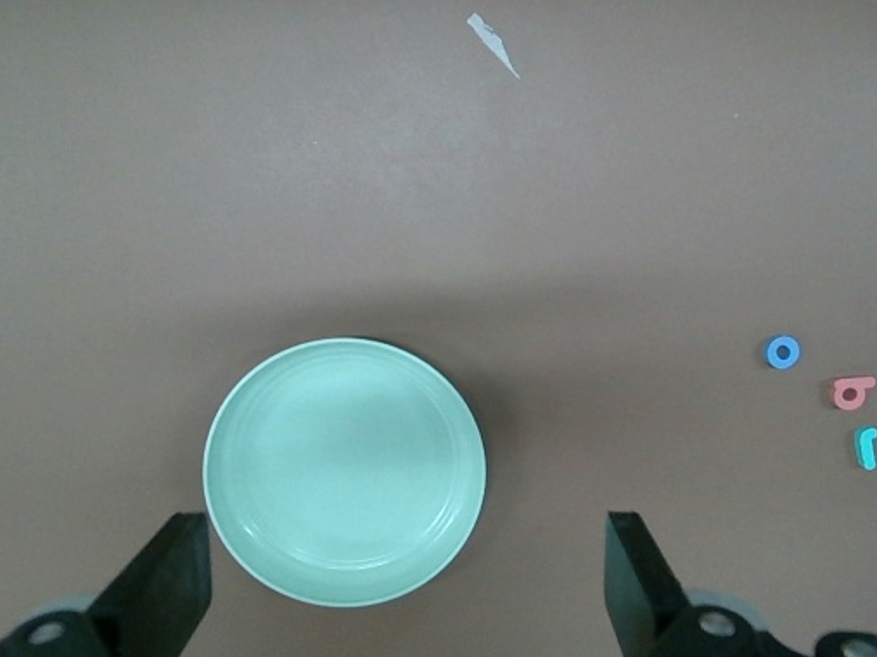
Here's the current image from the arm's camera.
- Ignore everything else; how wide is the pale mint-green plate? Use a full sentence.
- The pale mint-green plate is approximately 7.8 inches in width.
